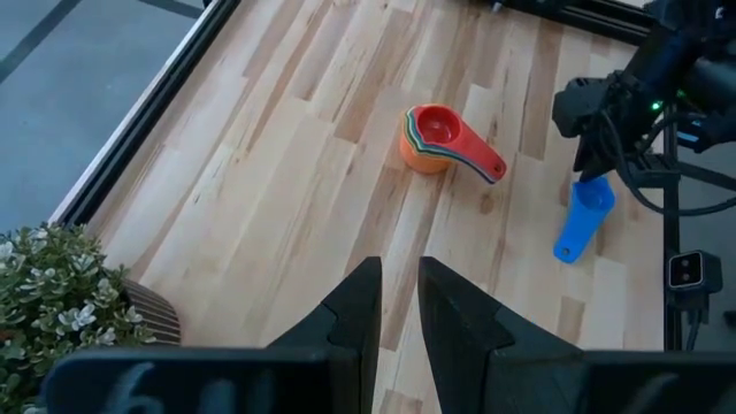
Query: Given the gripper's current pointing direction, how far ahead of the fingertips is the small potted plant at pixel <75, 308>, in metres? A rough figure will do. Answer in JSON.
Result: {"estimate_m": 0.11}
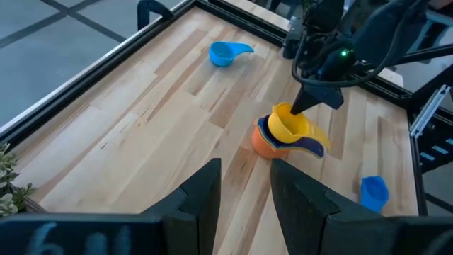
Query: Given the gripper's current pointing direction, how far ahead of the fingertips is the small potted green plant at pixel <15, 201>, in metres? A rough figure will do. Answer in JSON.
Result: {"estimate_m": 0.06}
